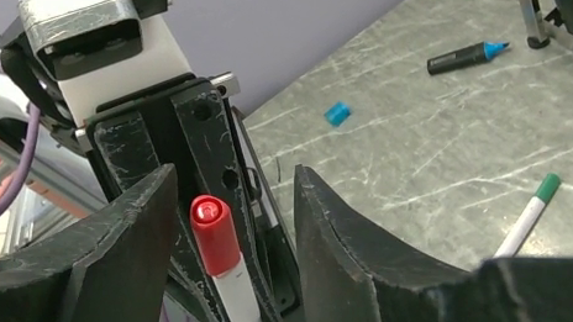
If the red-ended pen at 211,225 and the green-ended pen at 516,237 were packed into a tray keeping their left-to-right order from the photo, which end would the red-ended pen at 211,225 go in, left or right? Left
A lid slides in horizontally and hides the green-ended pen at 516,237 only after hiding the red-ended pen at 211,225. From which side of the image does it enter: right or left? Left
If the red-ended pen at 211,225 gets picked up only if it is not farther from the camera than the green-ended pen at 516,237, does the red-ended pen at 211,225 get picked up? Yes
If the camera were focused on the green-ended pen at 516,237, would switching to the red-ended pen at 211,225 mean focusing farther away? No
